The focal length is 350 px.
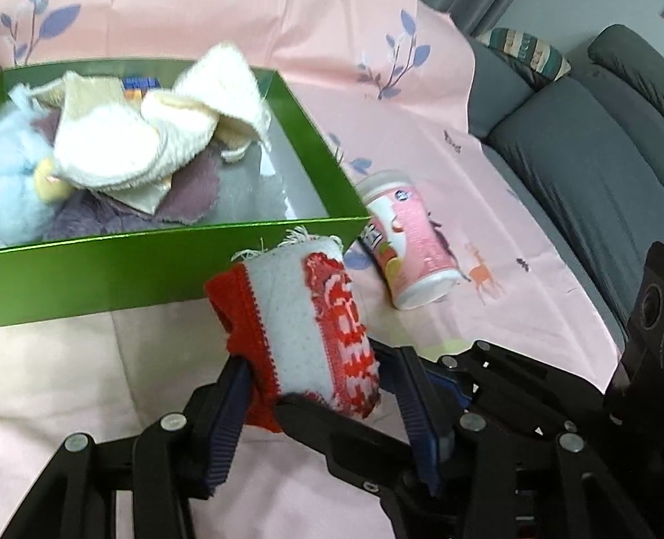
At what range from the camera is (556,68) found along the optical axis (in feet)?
2.512

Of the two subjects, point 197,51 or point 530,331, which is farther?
point 197,51

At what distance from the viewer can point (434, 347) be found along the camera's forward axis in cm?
26.1

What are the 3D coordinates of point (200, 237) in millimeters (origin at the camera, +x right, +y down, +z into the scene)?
(-61, -15, 153)

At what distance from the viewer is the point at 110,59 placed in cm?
19.8

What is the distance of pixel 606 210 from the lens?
1.987ft

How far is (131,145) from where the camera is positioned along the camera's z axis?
0.139 meters

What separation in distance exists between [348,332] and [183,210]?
0.407ft

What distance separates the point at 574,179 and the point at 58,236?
899mm

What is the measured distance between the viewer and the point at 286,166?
28.4 centimetres

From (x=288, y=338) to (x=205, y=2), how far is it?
455 millimetres

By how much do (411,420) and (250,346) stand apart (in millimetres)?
53

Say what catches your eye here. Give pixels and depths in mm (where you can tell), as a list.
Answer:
- pink canister (407, 251): 251 mm
- pale blue plush (8, 183)
- green box (103, 268): 137 mm
- grey sofa (638, 155)
- rolled red-and-white knitted cloth (300, 329): 102 mm

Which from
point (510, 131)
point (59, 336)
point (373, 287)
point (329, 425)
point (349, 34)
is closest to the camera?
point (329, 425)

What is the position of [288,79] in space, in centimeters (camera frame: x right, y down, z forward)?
(-6.7, -29.3, 47.1)

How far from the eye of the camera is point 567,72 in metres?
0.768

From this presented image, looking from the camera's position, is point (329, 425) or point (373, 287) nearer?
point (329, 425)

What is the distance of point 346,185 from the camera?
221 millimetres
